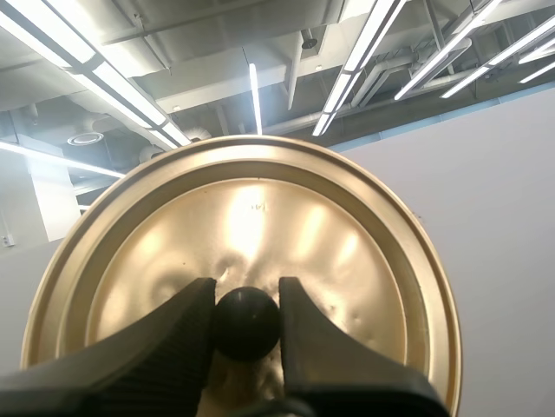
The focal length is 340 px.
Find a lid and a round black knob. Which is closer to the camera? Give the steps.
Lid: pixel (238, 210), depth ~ 14.6 cm
Round black knob: pixel (245, 325), depth ~ 11.6 cm
Compare the depths: 11.6 < 14.6
Answer: round black knob
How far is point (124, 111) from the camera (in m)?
2.625
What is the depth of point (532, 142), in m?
0.505
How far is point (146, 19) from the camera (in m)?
1.893
